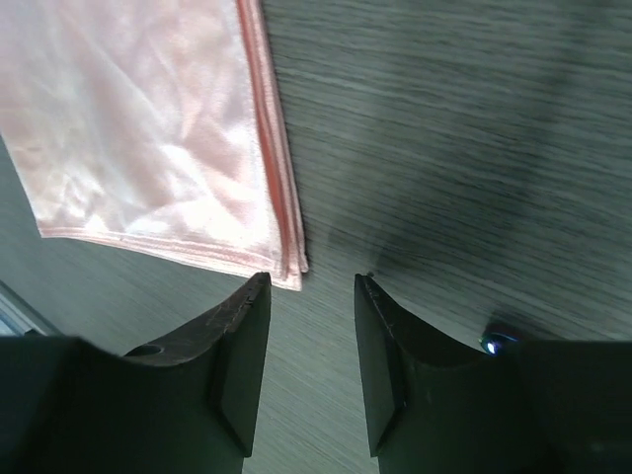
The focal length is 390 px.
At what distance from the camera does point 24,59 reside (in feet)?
0.765

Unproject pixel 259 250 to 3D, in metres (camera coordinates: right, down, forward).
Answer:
(-0.027, 0.006, 0.179)

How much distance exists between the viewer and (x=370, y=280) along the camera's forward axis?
13.4 centimetres

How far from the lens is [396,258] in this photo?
0.147 meters

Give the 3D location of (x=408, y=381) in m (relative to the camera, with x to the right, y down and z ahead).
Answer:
(0.014, 0.023, 0.061)

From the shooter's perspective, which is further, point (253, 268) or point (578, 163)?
point (253, 268)

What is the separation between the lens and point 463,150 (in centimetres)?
11.8

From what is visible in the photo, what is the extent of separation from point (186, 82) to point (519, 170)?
13.6 cm

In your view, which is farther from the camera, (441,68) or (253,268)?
(253,268)

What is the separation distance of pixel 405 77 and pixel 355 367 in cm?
13.1

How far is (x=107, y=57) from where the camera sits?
0.621 ft

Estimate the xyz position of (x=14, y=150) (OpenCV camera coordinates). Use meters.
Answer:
(-0.233, -0.066, 0.294)

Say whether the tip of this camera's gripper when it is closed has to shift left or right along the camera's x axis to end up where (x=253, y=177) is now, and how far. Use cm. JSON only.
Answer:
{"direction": "left", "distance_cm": 2.4}

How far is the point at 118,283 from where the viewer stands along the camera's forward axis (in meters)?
0.295

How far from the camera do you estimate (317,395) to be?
212 millimetres

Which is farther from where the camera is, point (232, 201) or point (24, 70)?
point (24, 70)

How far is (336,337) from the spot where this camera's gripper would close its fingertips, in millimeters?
47

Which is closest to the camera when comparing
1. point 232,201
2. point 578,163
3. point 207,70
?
point 578,163

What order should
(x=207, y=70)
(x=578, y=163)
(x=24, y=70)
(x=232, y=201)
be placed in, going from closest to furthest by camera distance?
1. (x=578, y=163)
2. (x=207, y=70)
3. (x=232, y=201)
4. (x=24, y=70)

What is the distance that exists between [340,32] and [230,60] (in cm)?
4.7

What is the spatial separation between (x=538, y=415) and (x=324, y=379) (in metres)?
0.182

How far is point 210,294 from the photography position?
23.0cm

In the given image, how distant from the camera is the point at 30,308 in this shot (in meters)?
0.466

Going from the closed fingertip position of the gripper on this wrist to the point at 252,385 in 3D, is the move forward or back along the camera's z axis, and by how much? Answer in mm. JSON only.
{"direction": "back", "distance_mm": 41}

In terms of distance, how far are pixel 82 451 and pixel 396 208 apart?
0.118m

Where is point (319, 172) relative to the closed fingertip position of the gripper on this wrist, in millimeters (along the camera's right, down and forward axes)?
(4, -43, 1)

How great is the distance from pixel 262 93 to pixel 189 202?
78 mm
